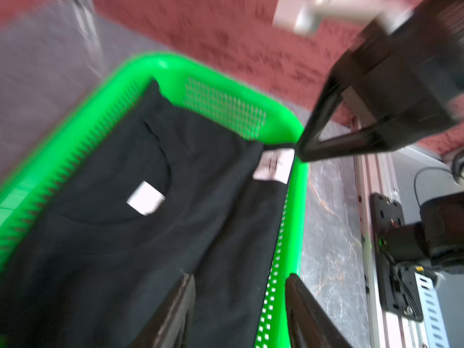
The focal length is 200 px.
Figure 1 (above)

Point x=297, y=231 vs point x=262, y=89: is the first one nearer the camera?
yes
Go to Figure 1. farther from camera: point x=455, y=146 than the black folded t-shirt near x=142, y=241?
yes
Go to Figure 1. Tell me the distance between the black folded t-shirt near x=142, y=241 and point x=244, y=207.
roughly 11.8 cm
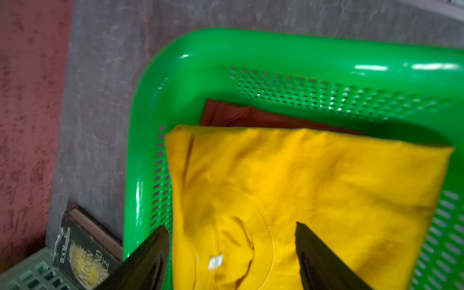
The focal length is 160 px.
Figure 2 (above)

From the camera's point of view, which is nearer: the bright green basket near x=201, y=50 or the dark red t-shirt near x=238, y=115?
the bright green basket
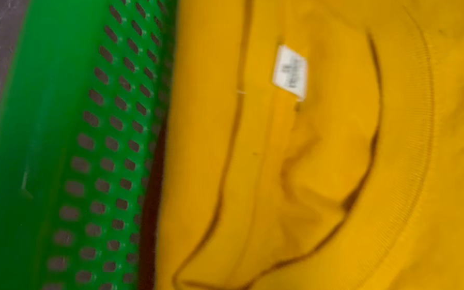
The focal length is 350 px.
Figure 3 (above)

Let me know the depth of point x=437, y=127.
roughly 12.8 cm
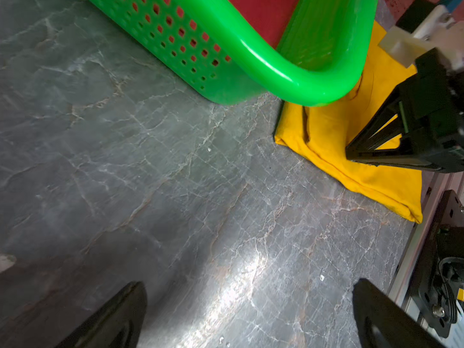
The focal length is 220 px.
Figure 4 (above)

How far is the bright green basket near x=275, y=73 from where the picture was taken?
roughly 9.0 cm
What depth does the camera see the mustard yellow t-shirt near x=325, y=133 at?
roughly 21.9 cm
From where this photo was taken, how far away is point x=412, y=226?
roughly 27.2 cm
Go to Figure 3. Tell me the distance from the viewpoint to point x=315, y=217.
roughly 12.4 cm
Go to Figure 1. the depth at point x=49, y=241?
roughly 18.2 cm
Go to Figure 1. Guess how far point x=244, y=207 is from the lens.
roughly 24.5 cm
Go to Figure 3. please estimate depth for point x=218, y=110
roughly 12.2 cm
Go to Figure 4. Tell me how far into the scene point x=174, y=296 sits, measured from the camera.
roughly 14.5 cm
